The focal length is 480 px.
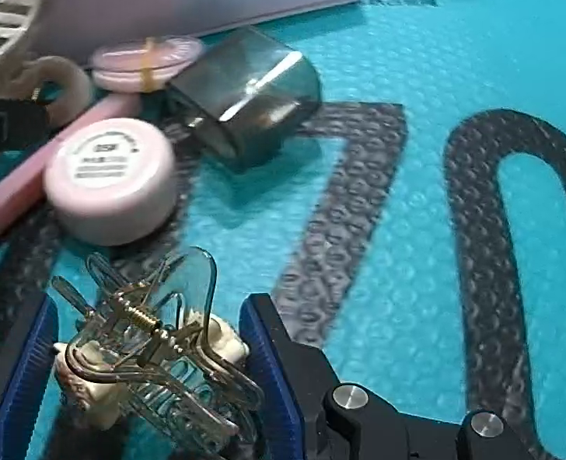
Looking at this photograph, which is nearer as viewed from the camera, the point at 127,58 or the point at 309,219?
the point at 309,219

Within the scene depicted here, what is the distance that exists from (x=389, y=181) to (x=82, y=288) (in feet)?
0.392

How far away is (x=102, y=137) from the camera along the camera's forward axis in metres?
0.166

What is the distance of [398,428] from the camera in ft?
0.256

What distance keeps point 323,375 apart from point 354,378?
0.165ft

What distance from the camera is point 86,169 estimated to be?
0.157 meters

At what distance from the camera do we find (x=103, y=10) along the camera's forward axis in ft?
0.671

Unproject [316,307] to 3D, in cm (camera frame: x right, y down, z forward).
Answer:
(1.1, 2.5, 15.2)

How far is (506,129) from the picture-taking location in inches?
7.79

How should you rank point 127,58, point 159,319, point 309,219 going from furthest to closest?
1. point 127,58
2. point 309,219
3. point 159,319

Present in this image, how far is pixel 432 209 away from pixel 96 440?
13.8 centimetres

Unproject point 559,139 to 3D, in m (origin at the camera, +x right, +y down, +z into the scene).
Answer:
(0.133, -0.036, 0.195)

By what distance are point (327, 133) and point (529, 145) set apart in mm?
94

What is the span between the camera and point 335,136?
0.195 m

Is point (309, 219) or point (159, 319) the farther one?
point (309, 219)

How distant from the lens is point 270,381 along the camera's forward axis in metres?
0.092

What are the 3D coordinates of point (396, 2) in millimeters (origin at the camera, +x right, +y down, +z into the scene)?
(75, -129, 257)

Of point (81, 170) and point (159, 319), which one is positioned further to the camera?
point (81, 170)

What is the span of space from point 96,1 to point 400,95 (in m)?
0.152

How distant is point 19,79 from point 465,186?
187 millimetres

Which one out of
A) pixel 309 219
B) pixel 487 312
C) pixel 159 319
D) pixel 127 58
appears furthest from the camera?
pixel 127 58

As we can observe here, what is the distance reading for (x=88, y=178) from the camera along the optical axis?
0.509ft

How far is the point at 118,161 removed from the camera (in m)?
0.159
